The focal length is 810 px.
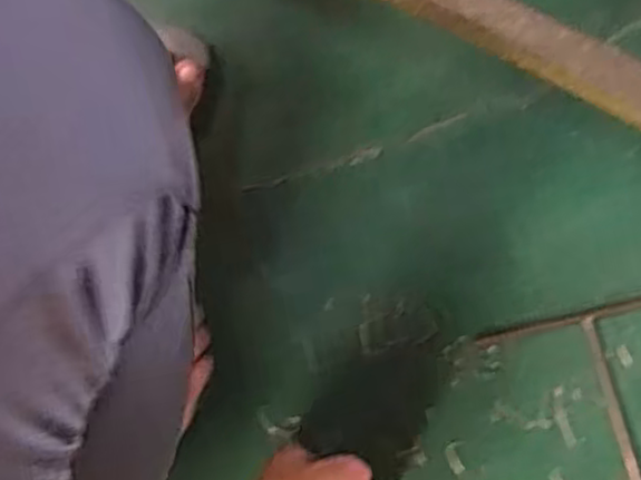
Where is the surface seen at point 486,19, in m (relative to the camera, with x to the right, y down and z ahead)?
(0.117, -0.154, 0.563)

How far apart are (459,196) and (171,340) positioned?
483mm

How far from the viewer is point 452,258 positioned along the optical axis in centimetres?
71.3

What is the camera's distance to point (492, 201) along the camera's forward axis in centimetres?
70.8

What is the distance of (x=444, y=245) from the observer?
712 millimetres

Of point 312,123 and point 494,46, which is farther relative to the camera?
point 312,123

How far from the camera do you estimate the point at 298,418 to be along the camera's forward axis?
2.155ft

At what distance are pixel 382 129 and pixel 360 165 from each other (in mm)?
38

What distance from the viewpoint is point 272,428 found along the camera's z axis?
665 millimetres

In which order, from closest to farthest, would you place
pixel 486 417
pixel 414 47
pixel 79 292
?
1. pixel 79 292
2. pixel 486 417
3. pixel 414 47

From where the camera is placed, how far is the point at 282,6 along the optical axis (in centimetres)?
74.3

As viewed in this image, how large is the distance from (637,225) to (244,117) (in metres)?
0.359

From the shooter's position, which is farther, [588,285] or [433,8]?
[588,285]

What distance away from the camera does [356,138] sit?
71.1cm

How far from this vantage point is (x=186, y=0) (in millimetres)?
753

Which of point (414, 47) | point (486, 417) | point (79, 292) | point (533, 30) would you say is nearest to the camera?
point (79, 292)

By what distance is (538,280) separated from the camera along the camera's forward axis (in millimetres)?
710

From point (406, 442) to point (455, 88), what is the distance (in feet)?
1.010

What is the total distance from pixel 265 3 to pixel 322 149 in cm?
15.2

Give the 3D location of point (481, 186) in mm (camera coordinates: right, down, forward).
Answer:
(141, -47, 708)

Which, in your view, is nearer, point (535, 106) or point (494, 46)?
point (494, 46)

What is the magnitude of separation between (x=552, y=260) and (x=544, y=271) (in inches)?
0.47

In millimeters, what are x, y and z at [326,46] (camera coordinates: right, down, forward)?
(6, -176, 734)
